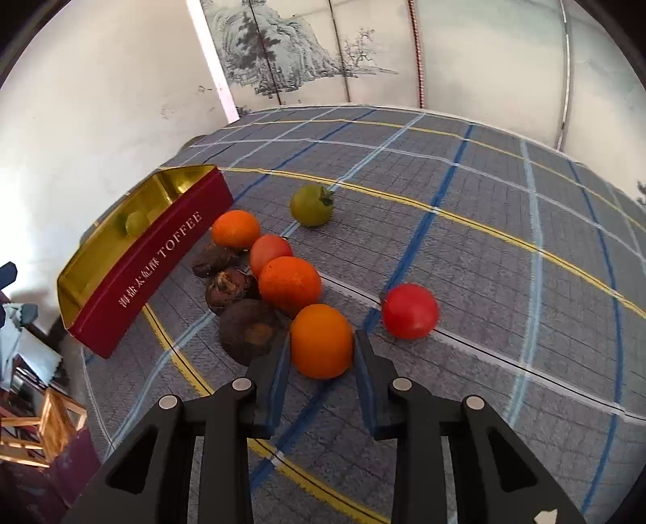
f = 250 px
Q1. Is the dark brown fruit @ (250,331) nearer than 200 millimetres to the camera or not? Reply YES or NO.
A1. YES

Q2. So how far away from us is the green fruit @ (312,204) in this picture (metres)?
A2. 0.191 metres

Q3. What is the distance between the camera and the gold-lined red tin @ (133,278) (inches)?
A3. 7.1 inches

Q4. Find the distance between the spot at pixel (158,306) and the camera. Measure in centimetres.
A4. 18.7 centimetres

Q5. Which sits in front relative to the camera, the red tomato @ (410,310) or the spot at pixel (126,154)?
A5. the red tomato @ (410,310)

